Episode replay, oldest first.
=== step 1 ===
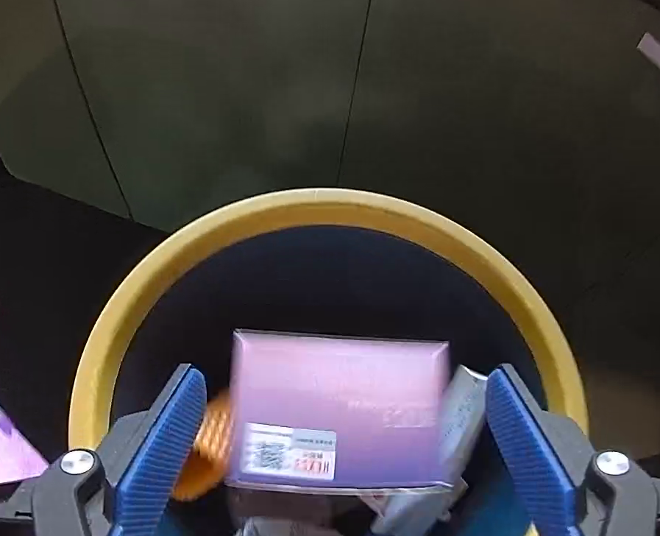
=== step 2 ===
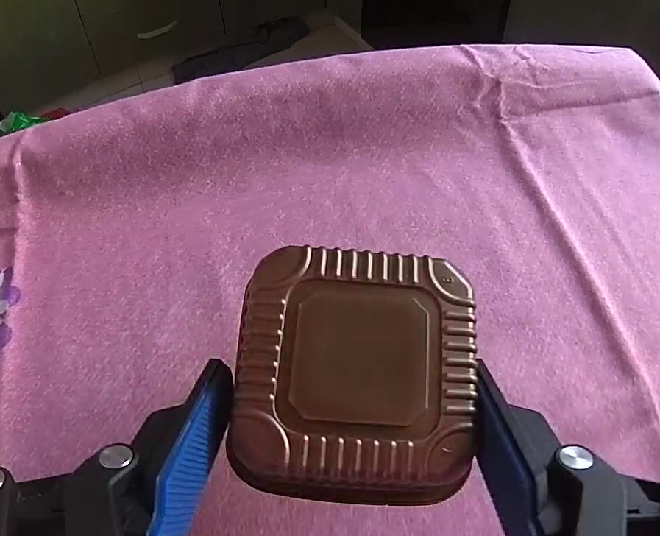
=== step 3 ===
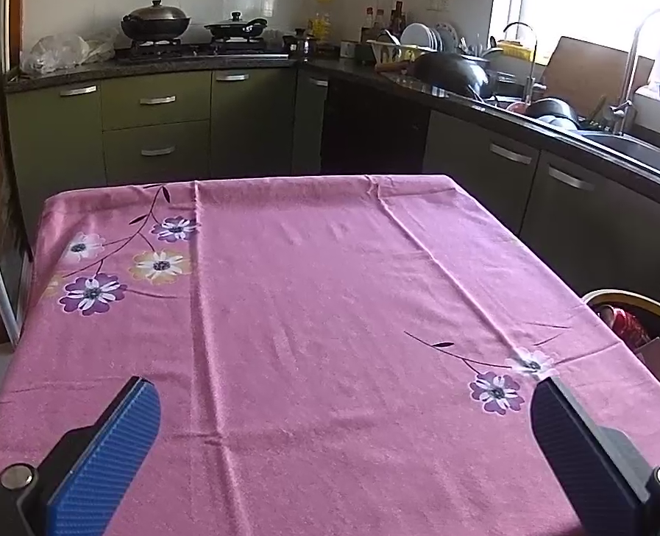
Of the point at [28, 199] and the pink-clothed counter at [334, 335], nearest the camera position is the pink-clothed counter at [334, 335].
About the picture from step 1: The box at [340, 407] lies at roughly 6.7in from the camera.
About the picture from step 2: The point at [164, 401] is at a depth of 6.3in.
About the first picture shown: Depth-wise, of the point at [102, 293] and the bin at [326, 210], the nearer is the bin at [326, 210].
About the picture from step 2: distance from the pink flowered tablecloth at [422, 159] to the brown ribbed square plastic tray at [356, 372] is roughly 5.8in
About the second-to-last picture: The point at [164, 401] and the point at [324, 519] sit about 2.9in from each other.
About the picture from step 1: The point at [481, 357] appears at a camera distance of 9.7in.
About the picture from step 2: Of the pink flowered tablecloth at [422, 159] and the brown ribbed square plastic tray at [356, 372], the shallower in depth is the brown ribbed square plastic tray.
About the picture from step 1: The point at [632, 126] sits 14.3in from the camera.
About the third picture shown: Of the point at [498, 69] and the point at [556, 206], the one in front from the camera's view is the point at [556, 206].
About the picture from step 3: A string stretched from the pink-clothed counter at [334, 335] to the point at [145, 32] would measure 73.9in.
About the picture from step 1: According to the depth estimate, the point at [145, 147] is 25.8in from the camera.
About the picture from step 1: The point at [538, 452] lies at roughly 3.1in from the camera.
